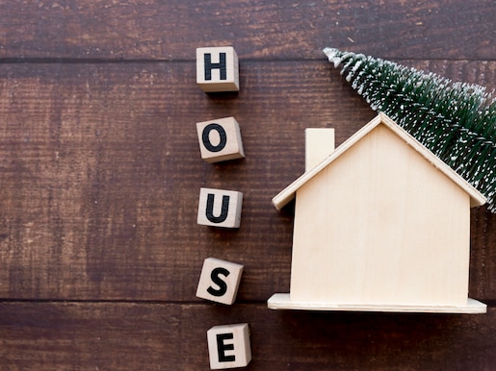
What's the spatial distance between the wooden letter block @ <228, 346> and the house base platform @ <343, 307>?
approx 7.5 centimetres

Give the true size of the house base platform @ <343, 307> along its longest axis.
My estimate is 9.9 centimetres.

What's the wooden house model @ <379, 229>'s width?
Somewhere near 9.0 centimetres.

